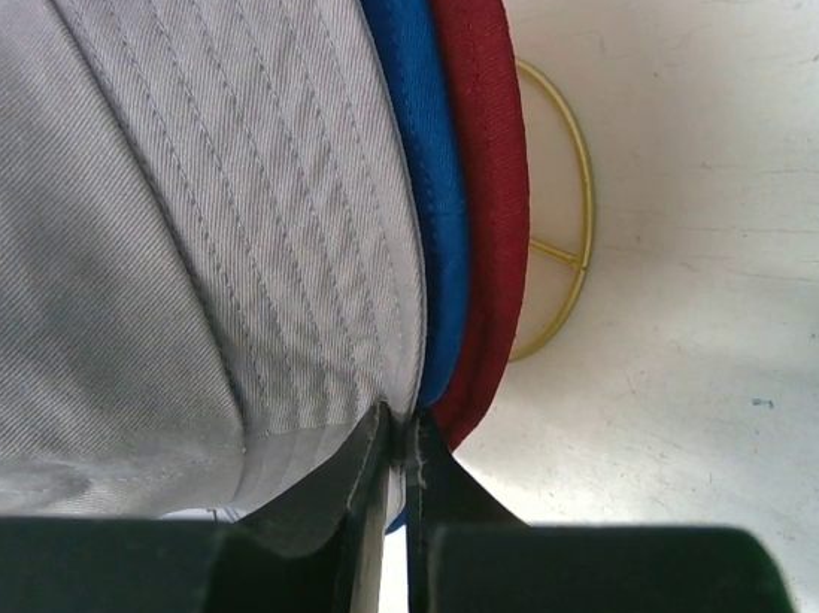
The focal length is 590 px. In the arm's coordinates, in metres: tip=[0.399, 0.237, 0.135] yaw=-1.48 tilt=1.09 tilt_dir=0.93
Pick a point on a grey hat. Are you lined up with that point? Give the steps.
Grey hat: at (188, 285)
Spot straight below the gripper: (400, 419)
Offset right in the image ≈ -0.007 m
Offset up in the image ≈ 0.037 m
Image right, in the arm's axes = (cos(yaw), sin(yaw)) = (cos(-1.48), sin(-1.48)) = (0.091, -0.996)
Image up, in the arm's axes = (-sin(yaw), cos(yaw)) = (0.996, 0.091)
Move = offset right × image right + offset up × image up = -0.007 × (0.091, -0.996) + 0.037 × (0.996, 0.091) = (0.036, 0.010) m
Target = tip + move = (0.399, 0.237) + (0.036, 0.010) = (0.435, 0.247) m
Distance to move = √(0.036² + 0.010²) = 0.037 m
Lined up (within 0.02 m)? 0.037 ≥ 0.02, so no
